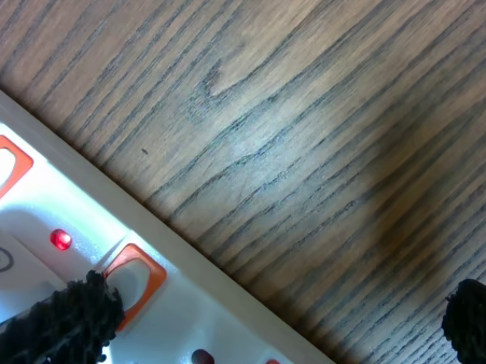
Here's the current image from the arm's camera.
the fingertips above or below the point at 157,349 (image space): Above.
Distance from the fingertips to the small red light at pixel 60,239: 6.8 cm.
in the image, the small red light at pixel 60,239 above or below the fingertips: Above.
